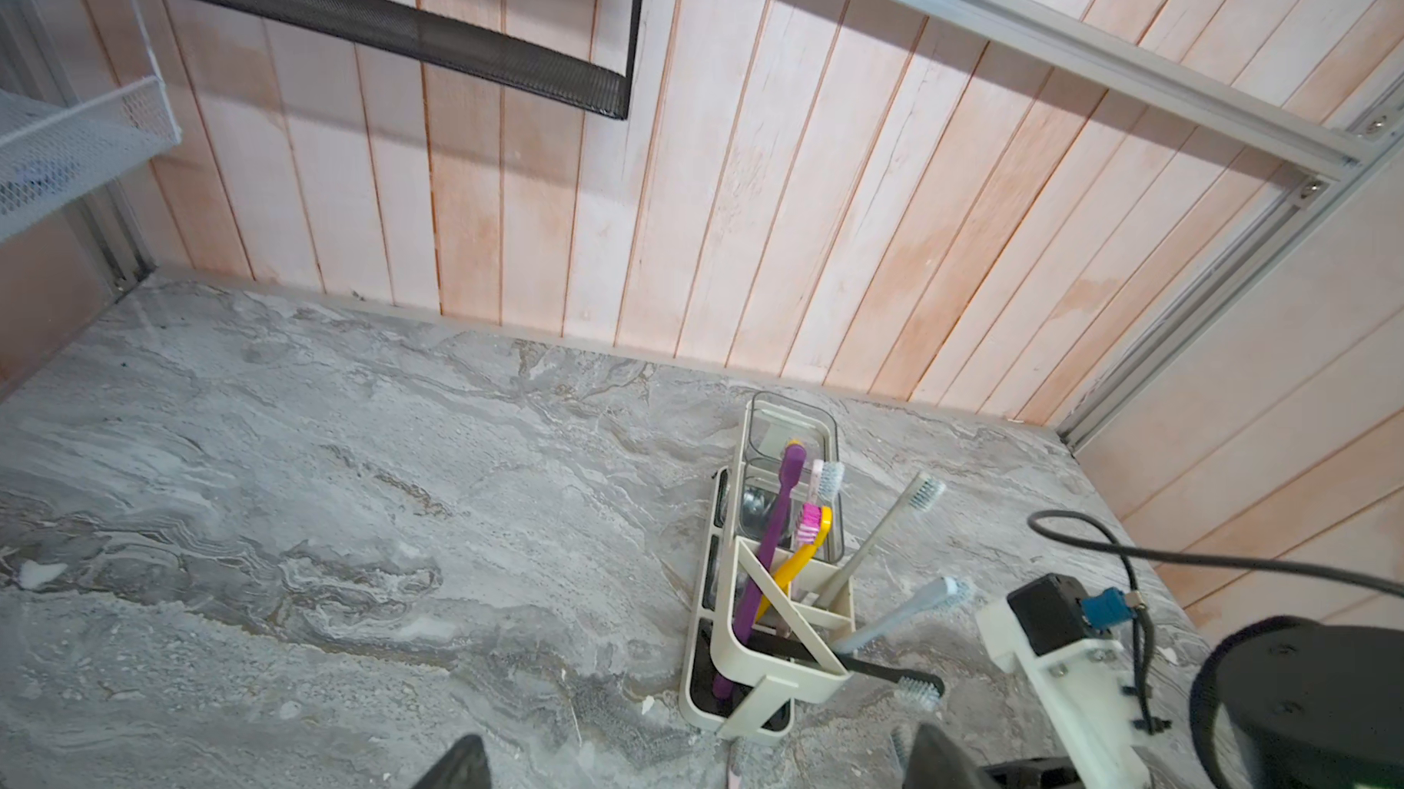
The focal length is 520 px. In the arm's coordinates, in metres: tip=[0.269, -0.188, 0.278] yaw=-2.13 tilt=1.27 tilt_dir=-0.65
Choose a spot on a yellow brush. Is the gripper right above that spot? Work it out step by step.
Yellow brush: at (821, 514)
Where the gripper would land: below the picture
Offset right in the picture ≈ 0.084 m
Offset up in the picture ≈ 0.130 m
Picture right, in the arm's axes = (cos(yaw), sin(yaw)) = (cos(-2.13), sin(-2.13)) = (-0.531, -0.848)
Picture up, in the arm's axes = (-sin(yaw), cos(yaw)) = (0.848, -0.531)
Move = offset right × picture right + offset up × picture up = 0.084 × (-0.531, -0.848) + 0.130 × (0.848, -0.531) = (0.066, -0.140) m
Goal = tip + move = (0.269, -0.188) + (0.066, -0.140) = (0.335, -0.328) m
Length of the move = √(0.066² + (-0.140)²) = 0.155 m
Lined up (within 0.02 m)? 0.155 ≥ 0.02, so no
